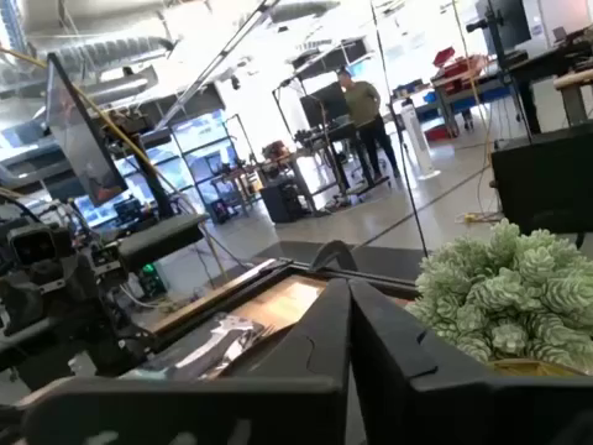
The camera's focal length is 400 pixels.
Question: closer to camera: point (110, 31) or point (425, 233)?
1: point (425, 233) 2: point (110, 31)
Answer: 1

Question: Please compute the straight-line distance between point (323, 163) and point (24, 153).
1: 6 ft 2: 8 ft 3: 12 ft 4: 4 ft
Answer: 3

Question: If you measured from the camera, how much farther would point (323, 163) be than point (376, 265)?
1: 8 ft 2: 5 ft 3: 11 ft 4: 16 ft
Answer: 1

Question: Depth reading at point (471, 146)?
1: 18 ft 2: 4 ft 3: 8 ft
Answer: 1

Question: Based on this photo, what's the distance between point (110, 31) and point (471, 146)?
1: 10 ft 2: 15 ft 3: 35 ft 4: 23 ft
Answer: 2

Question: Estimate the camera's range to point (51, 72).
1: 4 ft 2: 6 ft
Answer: 1

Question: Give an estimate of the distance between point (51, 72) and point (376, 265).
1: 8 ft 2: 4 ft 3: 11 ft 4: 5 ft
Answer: 1

